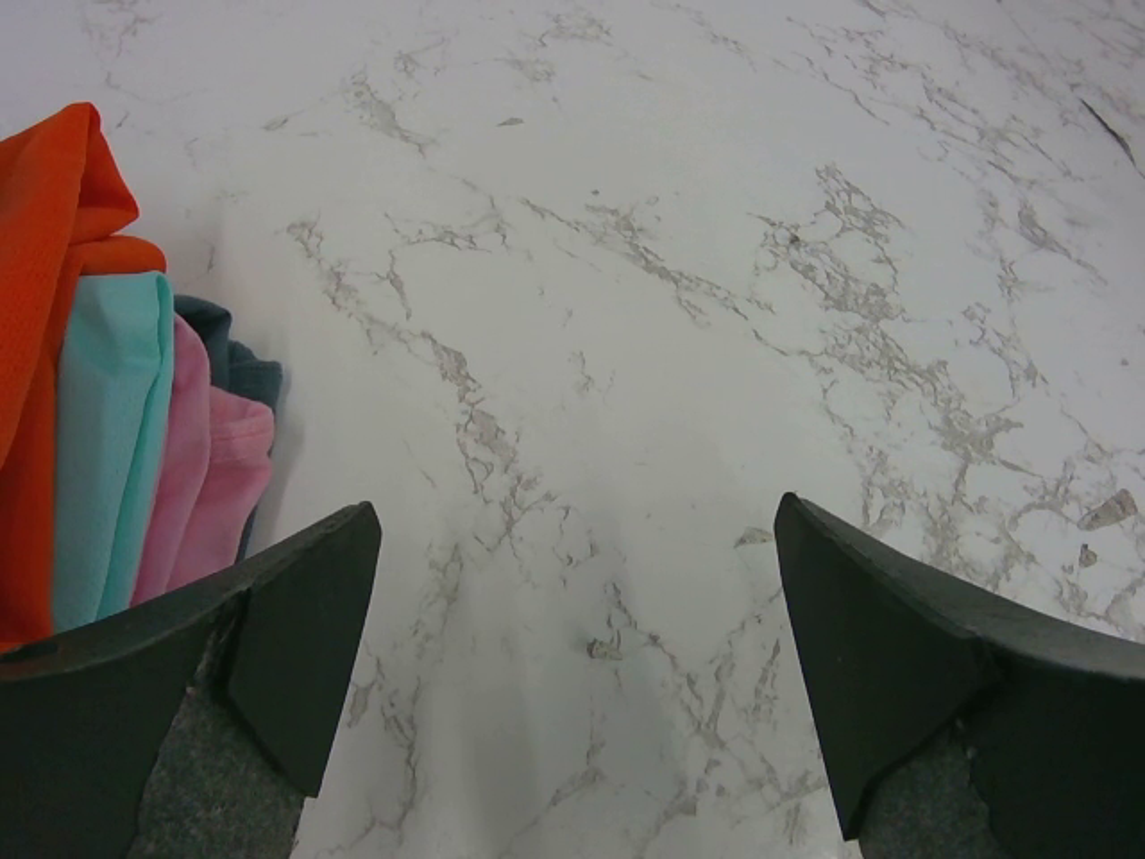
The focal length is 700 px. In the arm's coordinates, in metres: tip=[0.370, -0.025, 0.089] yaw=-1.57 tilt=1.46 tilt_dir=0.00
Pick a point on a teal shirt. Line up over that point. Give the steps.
Teal shirt: at (117, 358)
Where the gripper would land: (576, 630)
Error right in the picture ~ -0.117 m
Error up in the picture ~ 0.046 m
Picture right, in the arm's axes = (cos(yaw), sin(yaw)) = (cos(-1.57), sin(-1.57)) = (0.001, -1.000)
Picture up, in the arm's axes = (-sin(yaw), cos(yaw)) = (1.000, 0.001)
Move = error right * picture right + error up * picture up = -0.117 * (0.001, -1.000) + 0.046 * (1.000, 0.001) = (0.046, 0.117) m
Goal = tip + move = (0.370, -0.025) + (0.046, 0.117) = (0.416, 0.092) m
Length of the move = sqrt(0.046**2 + 0.117**2) = 0.126 m
Already lined up (within 0.02 m)? 0.126 >= 0.02, so no
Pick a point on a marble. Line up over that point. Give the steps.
Marble: at (602, 276)
Where the gripper would land: (576, 630)
Error right in the picture ~ 0.009 m
Error up in the picture ~ 0.143 m
Picture right, in the arm's axes = (cos(yaw), sin(yaw)) = (cos(-1.57), sin(-1.57)) = (0.001, -1.000)
Picture up, in the arm's axes = (-sin(yaw), cos(yaw)) = (1.000, 0.001)
Move = error right * picture right + error up * picture up = 0.009 * (0.001, -1.000) + 0.143 * (1.000, 0.001) = (0.143, -0.009) m
Goal = tip + move = (0.370, -0.025) + (0.143, -0.009) = (0.513, -0.034) m
Length of the move = sqrt(0.143**2 + (-0.009)**2) = 0.143 m
Already lined up (within 0.02 m)? 0.143 >= 0.02, so no
